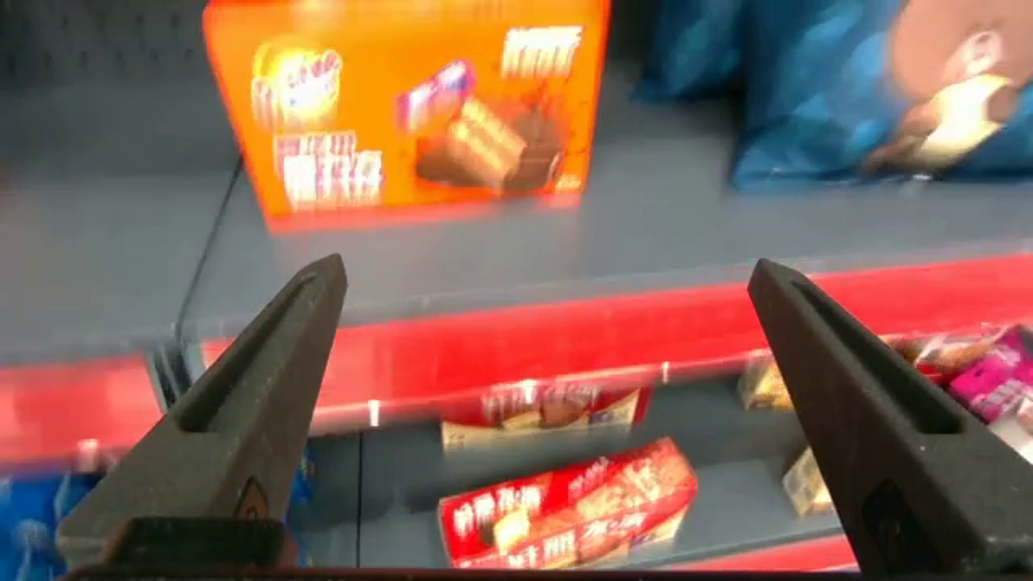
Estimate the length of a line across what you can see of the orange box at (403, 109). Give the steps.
True span ≈ 18.5 cm
Opposite edges: (228, 109), (594, 109)
Span in the image = 594 − 228 = 366 px
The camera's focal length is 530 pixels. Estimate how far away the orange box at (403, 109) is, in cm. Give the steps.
Distance = focal length × true span / span in the image = 530 × 18.5 / 366 = 26.8 cm
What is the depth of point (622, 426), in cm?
67.3
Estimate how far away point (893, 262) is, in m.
0.270
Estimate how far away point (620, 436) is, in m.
0.664
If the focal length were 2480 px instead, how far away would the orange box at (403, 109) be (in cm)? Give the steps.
Distance = focal length × true span / span in the image = 2480 × 18.5 / 366 = 125.4 cm
